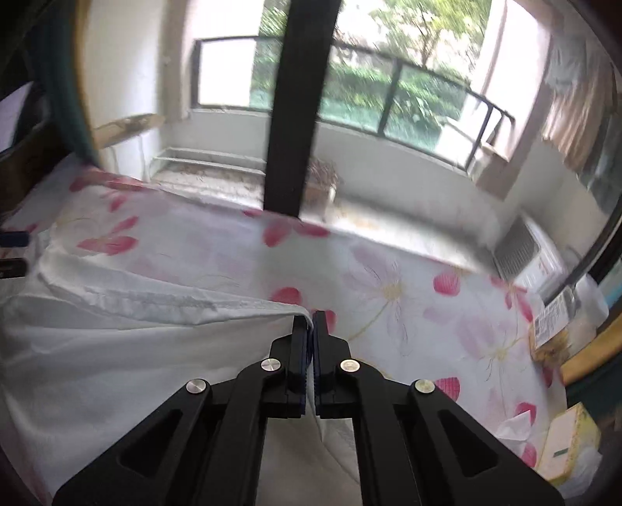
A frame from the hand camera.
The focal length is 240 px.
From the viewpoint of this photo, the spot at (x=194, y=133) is 61.0in away.
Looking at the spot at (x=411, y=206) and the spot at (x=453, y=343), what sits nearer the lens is the spot at (x=453, y=343).
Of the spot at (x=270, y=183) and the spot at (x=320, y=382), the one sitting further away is the spot at (x=270, y=183).
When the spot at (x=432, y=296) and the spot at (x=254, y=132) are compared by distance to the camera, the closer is the spot at (x=432, y=296).
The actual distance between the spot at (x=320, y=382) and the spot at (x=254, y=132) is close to 69.4in.
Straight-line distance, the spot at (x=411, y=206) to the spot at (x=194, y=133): 70.0in.
